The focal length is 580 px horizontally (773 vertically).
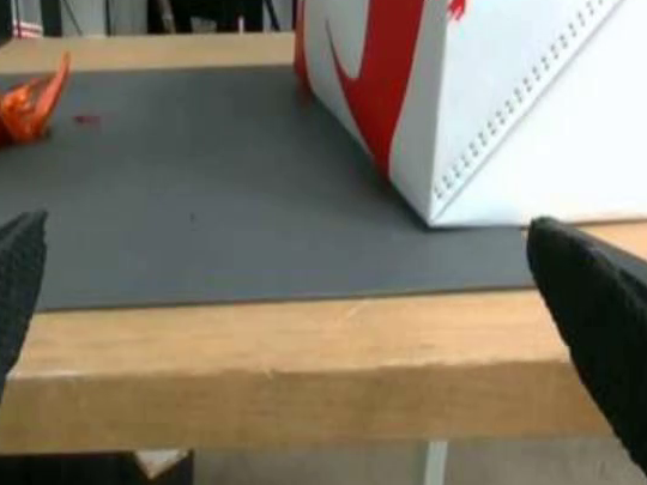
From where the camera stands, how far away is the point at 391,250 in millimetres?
242

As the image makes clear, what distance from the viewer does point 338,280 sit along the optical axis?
221 millimetres

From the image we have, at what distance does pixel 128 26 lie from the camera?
214.0cm

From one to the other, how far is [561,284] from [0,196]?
25.8cm

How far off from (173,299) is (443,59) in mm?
128

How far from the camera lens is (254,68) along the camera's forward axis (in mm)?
563

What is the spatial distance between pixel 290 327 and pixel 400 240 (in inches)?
2.87

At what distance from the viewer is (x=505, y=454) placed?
1.43 m

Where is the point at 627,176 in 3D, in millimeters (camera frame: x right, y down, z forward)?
(131, -22, 275)

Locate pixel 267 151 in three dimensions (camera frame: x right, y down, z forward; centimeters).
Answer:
(-3.4, -4.1, 34.4)

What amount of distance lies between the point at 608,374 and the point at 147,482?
122.3 cm

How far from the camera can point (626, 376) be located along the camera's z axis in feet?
0.34

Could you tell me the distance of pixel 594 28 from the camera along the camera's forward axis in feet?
0.83

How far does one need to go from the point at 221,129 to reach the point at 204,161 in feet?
0.19

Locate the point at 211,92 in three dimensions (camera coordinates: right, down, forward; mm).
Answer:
(-96, -95, 480)

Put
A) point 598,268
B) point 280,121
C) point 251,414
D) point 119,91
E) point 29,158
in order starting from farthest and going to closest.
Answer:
point 119,91 → point 280,121 → point 29,158 → point 251,414 → point 598,268

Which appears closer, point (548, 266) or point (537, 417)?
point (548, 266)

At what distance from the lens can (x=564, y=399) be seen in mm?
193

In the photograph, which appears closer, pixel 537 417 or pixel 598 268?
pixel 598 268

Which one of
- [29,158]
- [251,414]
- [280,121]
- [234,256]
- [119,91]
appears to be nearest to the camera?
[251,414]

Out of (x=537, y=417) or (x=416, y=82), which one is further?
(x=416, y=82)

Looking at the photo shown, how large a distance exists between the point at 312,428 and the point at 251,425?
0.02 meters

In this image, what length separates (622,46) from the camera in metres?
0.26
